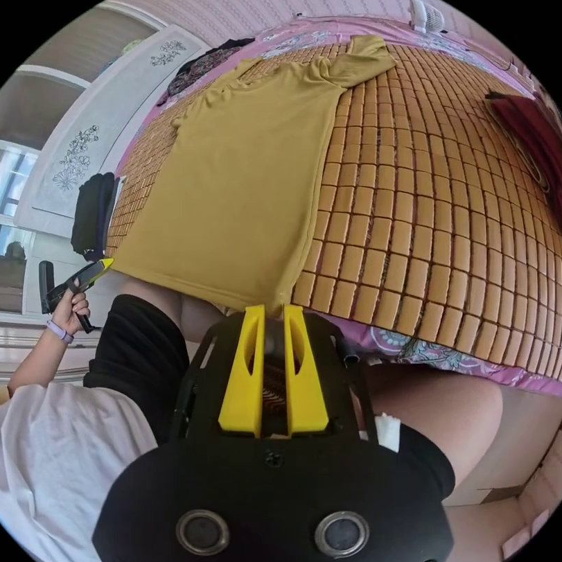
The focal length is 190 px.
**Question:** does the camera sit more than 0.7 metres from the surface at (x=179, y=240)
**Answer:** No.

